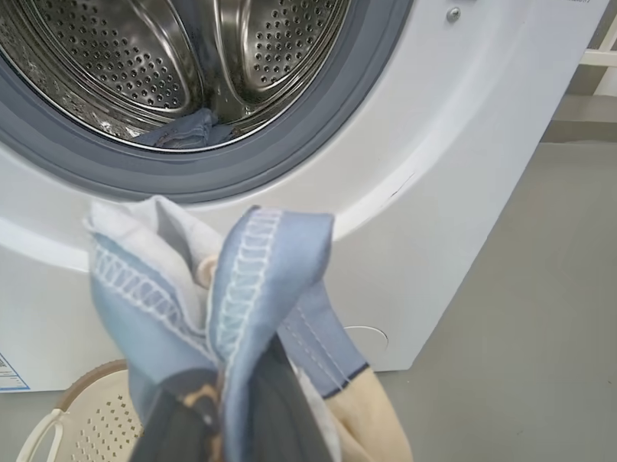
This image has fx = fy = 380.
Query: At what distance from the camera does the drum at <119, 40> appear (cm)? Digits only.
Result: 47.7
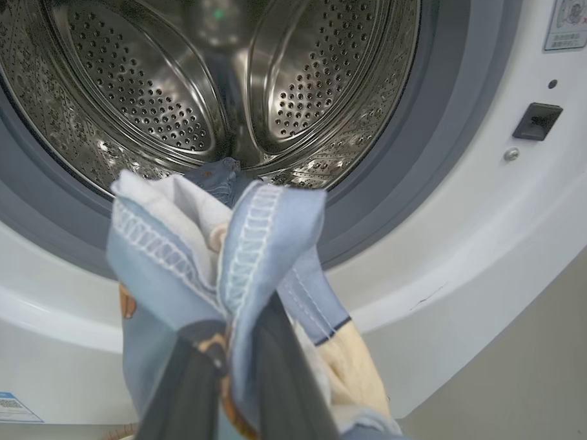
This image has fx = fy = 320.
Query: At what distance from the camera does the steel drum at <143, 82> appear (cm)? Digits only.
Result: 42.2
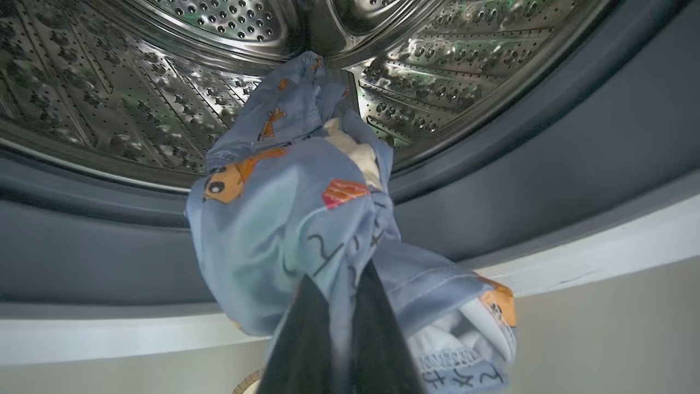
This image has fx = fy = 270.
Query: At what distance from the camera does point <102, 310> appear (cm)? Digits only.
Result: 13.6
